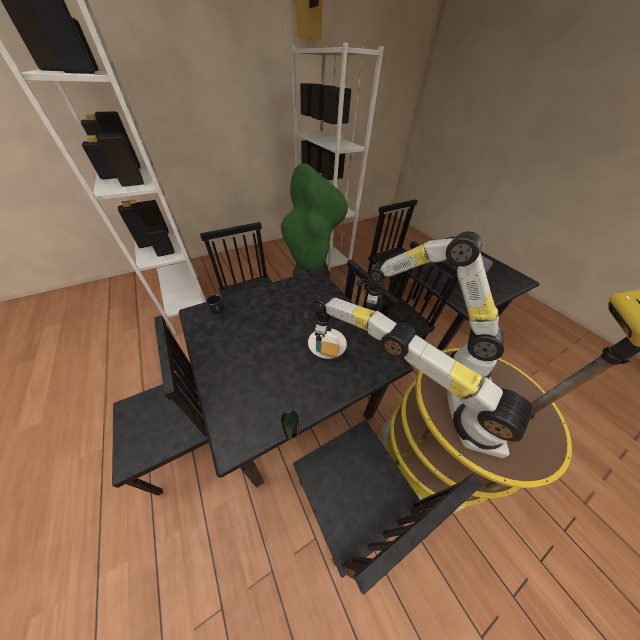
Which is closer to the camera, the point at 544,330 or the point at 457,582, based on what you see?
the point at 457,582

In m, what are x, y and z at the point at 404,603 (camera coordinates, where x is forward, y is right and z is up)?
(1.212, 0.424, -1.422)

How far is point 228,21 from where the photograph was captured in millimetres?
2085

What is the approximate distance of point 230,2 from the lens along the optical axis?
79.74 inches

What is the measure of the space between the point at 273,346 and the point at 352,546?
0.963 m

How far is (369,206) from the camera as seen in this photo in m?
4.142

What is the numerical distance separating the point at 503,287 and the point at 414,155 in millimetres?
2916

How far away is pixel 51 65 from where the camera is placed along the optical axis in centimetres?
125.7

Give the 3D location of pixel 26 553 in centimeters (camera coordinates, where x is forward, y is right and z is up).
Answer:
(128.3, -155.8, -123.9)

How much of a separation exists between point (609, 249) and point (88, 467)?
4.569 meters

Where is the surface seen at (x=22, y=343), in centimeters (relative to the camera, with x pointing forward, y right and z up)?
(219.9, -270.6, -21.4)

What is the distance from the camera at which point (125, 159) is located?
1.473 metres

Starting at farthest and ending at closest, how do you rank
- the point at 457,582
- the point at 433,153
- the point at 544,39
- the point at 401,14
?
the point at 433,153
the point at 401,14
the point at 544,39
the point at 457,582

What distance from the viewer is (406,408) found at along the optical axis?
1215 mm

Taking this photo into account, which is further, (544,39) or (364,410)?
(544,39)

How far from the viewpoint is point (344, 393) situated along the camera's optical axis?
118.4 centimetres

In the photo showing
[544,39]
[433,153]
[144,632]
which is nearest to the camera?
[144,632]

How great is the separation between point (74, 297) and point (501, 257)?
5.055 metres

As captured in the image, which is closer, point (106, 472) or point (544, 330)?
point (106, 472)

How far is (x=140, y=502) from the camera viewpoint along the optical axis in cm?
144.7

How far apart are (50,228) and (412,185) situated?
4.572m

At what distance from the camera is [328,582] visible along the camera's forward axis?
1252 millimetres

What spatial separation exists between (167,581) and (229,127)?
11.859 feet
